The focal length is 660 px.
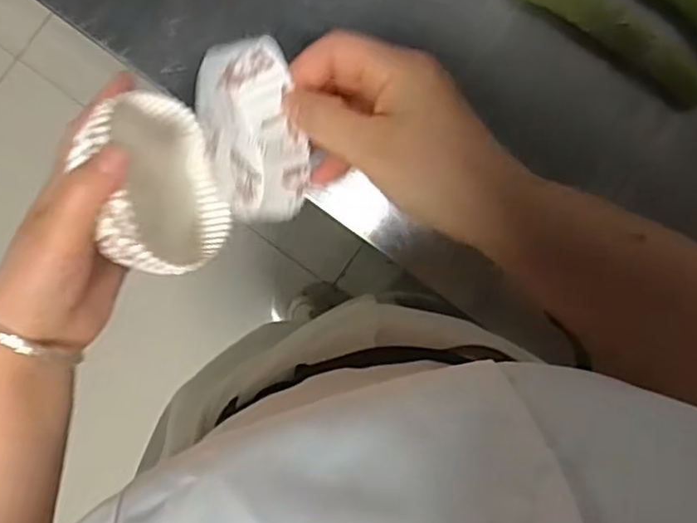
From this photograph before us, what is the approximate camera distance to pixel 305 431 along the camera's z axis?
241 millimetres

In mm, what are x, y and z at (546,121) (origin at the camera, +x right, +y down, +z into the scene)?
(175, -124, 570)

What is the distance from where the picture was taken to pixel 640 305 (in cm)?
30.8

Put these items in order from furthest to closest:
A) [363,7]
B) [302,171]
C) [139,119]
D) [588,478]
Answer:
1. [363,7]
2. [139,119]
3. [302,171]
4. [588,478]

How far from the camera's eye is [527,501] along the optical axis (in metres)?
0.199

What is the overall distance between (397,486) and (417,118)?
153mm

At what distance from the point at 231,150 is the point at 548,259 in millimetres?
169

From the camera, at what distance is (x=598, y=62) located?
56.8cm

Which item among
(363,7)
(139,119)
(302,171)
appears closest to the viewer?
(302,171)

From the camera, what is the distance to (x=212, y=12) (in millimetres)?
562

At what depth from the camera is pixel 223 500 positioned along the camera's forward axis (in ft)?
0.725

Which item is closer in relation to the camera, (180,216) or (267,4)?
(180,216)

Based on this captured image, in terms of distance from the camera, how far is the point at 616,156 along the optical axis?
57.7 centimetres

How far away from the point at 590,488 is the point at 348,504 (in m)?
0.076

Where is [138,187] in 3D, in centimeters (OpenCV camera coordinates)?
(-13.9, -4.9, 44.0)

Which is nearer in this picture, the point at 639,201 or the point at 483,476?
the point at 483,476

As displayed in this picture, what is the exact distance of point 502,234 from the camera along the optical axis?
292mm

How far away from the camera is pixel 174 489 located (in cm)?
23.1

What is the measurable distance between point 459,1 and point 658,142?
22.0cm

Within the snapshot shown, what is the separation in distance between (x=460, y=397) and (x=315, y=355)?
0.627 feet

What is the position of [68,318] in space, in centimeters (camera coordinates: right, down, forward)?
(-15.3, 3.1, 37.0)

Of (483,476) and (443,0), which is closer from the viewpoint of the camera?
(483,476)

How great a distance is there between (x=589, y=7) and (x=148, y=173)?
15.30 inches
